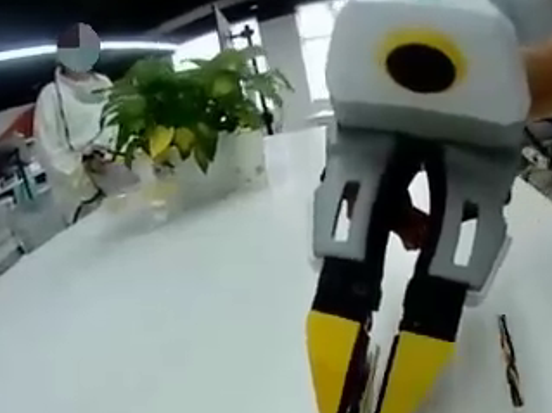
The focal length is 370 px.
- Depth ordering question: pixel column 90, row 73 in front of the potted plant at pixel column 184, row 111 relative to the camera? Write 1 for yes and 0 for no.
- 0
- Work out how far pixel column 357, row 171 is from the camera's viewpoint. [centimeters]
- Roughly 15.2 cm.
- If you measured from the camera, would pixel column 154, row 113 or pixel column 135, row 25 be closer?
- Pixel column 154, row 113.
